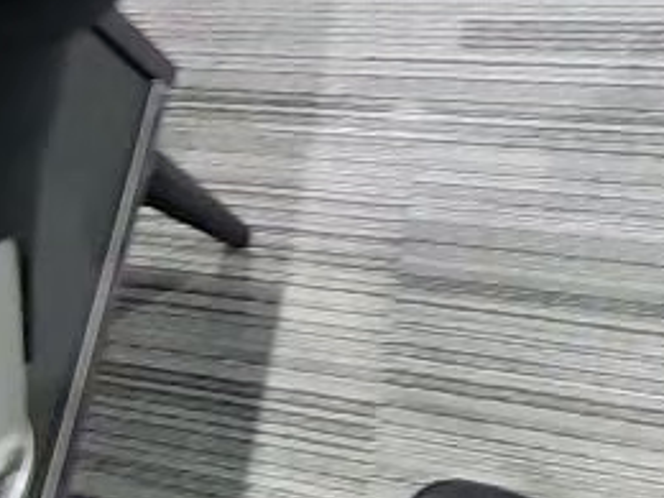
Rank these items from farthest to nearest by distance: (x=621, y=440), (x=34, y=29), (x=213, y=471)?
(x=213, y=471) → (x=621, y=440) → (x=34, y=29)

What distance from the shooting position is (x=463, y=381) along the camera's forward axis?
1.896ft

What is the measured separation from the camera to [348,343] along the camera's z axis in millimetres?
605

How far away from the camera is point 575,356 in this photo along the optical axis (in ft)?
1.852

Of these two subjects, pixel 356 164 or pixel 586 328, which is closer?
pixel 586 328

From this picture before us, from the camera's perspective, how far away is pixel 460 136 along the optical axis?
620 millimetres

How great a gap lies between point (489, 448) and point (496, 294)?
0.103m

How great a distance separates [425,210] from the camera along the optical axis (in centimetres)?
61.4

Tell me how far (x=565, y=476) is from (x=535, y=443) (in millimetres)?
27

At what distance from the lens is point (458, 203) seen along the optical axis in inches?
23.94

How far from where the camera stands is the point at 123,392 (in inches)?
25.27

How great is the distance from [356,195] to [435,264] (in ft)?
0.274

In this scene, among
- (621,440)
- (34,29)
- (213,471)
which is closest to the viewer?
(34,29)

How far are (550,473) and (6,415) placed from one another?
0.512 metres

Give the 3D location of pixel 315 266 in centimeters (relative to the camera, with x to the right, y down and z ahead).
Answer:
(-1.3, 1.2, 62.5)

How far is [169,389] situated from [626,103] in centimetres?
40.7

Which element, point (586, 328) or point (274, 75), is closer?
point (586, 328)

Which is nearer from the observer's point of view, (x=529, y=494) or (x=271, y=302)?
(x=529, y=494)

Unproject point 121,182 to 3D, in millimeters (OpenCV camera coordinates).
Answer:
(-105, -34, 402)

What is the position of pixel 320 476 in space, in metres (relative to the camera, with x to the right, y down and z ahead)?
(-0.008, 0.156, 0.589)

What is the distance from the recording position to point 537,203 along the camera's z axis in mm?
594

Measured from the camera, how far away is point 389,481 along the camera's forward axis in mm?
576

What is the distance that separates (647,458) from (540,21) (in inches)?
12.88
